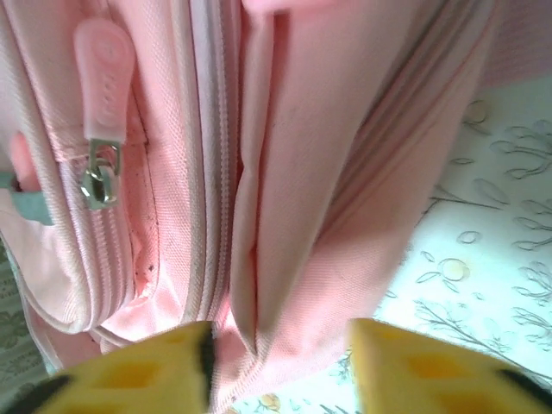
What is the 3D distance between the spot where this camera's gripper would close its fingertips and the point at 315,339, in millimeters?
32

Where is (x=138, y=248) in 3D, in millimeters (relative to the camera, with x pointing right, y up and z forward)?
(-44, -13, 106)

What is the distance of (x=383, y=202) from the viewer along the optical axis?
98mm

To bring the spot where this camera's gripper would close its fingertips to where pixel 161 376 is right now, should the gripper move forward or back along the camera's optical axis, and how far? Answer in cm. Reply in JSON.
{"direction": "back", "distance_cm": 3.0}

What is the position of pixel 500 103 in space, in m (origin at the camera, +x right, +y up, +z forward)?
(0.067, 0.031, 0.101)

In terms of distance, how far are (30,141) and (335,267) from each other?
8.9 centimetres

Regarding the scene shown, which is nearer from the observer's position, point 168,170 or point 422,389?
point 422,389

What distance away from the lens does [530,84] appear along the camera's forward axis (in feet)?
0.314

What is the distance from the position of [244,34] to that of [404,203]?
0.205 feet

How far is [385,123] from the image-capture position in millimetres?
90

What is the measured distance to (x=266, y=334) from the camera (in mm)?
96

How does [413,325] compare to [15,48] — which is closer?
[15,48]

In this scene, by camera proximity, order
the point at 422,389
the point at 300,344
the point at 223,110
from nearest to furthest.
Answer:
the point at 422,389
the point at 223,110
the point at 300,344

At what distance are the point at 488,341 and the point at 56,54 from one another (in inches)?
6.27

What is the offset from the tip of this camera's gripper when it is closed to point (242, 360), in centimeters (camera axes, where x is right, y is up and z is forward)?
(-1.2, -1.1, 0.7)

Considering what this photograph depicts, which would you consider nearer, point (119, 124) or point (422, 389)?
point (422, 389)

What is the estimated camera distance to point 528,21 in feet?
0.305

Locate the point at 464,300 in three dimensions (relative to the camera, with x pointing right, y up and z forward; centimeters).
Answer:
(6.8, -3.4, 12.1)

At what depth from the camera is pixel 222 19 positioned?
75 mm

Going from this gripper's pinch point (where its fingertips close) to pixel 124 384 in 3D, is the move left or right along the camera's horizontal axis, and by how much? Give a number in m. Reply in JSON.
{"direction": "left", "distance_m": 0.031}

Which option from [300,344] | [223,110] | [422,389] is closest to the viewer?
[422,389]

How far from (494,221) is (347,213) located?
52 millimetres

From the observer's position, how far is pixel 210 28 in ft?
0.246

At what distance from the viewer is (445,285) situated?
124 mm

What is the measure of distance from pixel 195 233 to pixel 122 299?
0.041 meters

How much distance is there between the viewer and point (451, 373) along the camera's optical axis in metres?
0.066
